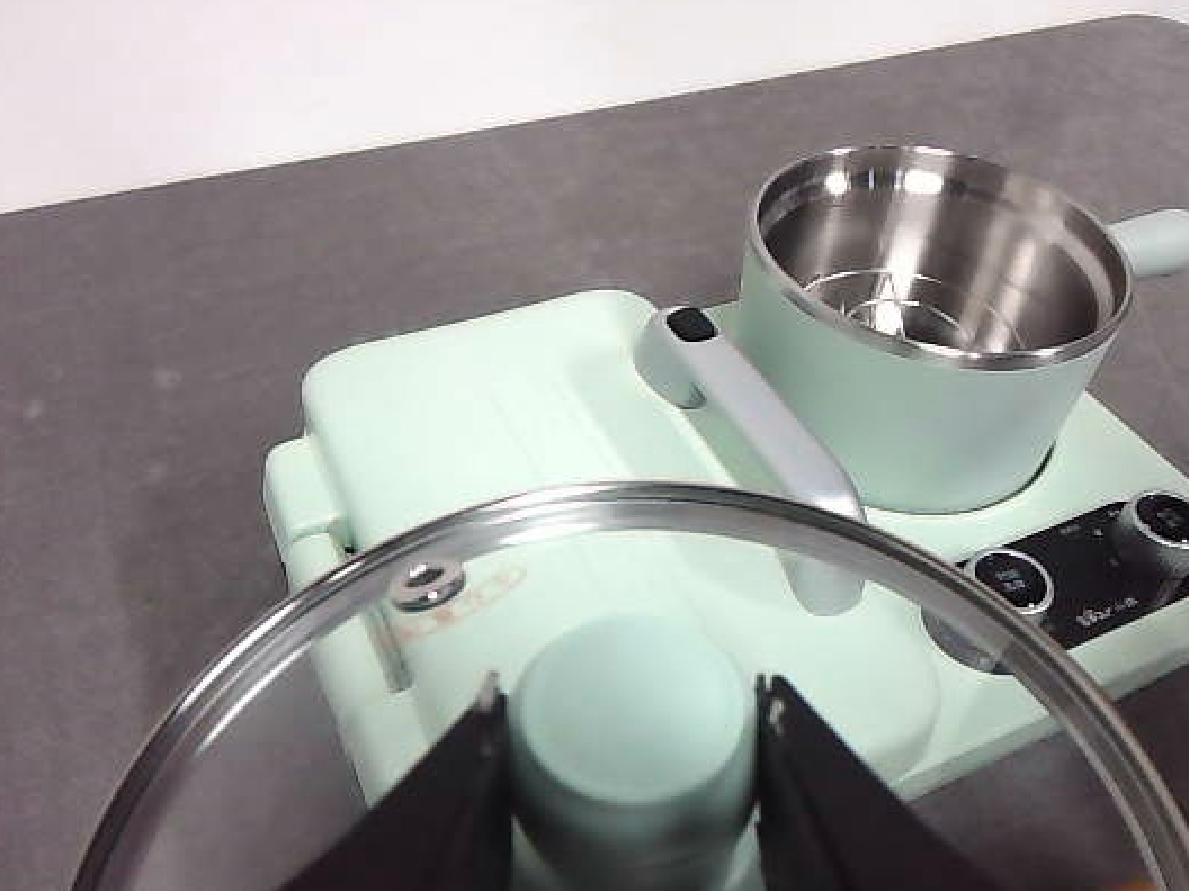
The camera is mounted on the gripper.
Set down on a tray, which would leave more free space on it, the pot at pixel (935, 309) or the knob at pixel (1160, 529)?
Answer:
the knob
If x were measured rightward from the left edge, which of the pot at pixel (935, 309) and the image centre would have the higher x, the centre or the object?
Answer:
the object
